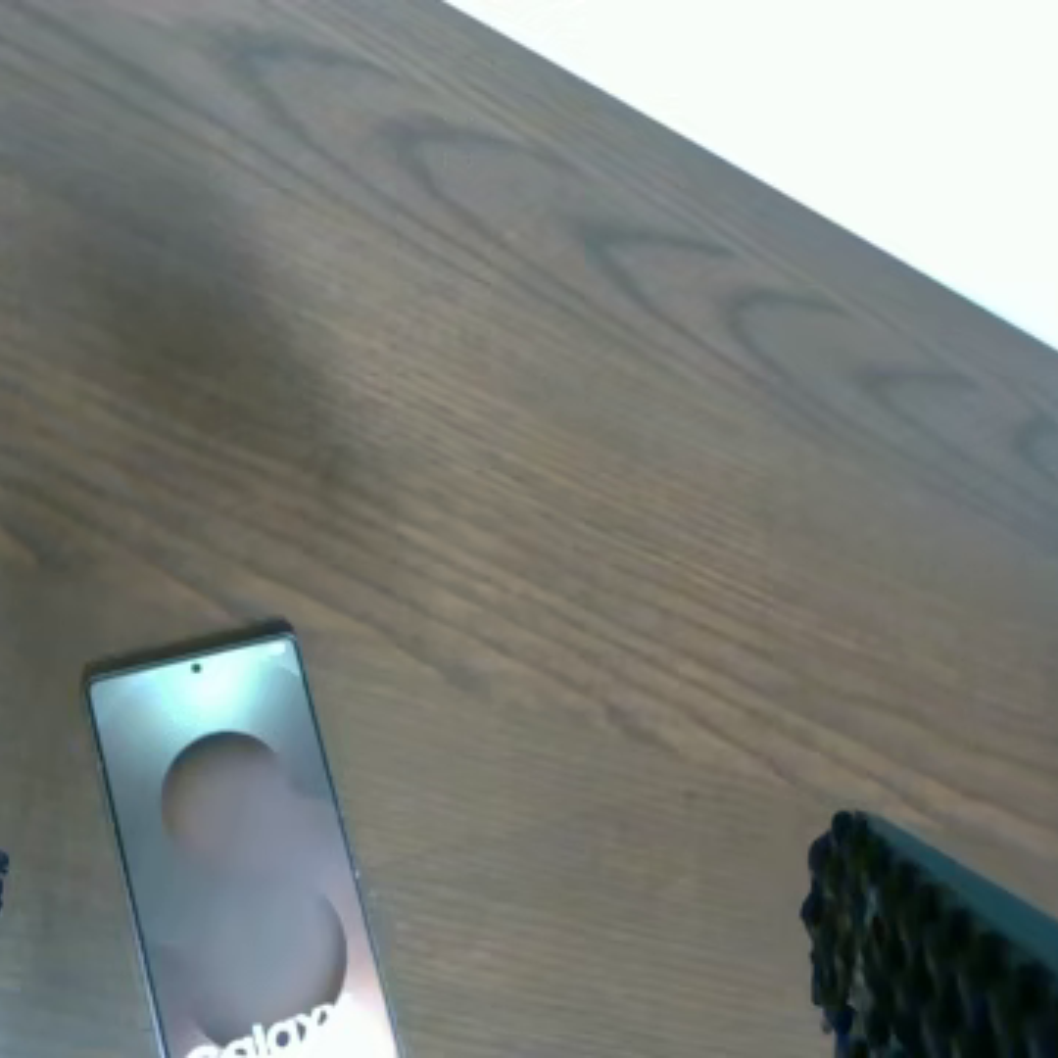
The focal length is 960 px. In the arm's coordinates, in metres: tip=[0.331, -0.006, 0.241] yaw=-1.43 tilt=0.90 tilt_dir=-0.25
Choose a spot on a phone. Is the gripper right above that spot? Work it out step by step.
Phone: at (257, 944)
Where the gripper would land: (65, 872)
Error right in the picture ~ 0.064 m
Error up in the picture ~ -0.022 m
Picture right, in the arm's axes = (cos(yaw), sin(yaw)) = (cos(-1.43), sin(-1.43)) = (0.140, -0.990)
Picture up, in the arm's axes = (-sin(yaw), cos(yaw)) = (0.990, 0.140)
Move = error right * picture right + error up * picture up = 0.064 * (0.140, -0.990) + (-0.022) * (0.990, 0.140) = (-0.013, -0.066) m
New position = tip + move = (0.331, -0.006) + (-0.013, -0.066) = (0.318, -0.072) m
Length of the move = sqrt((-0.013)**2 + (-0.066)**2) = 0.067 m
Lined up (within 0.02 m)? 0.067 >= 0.02, so no
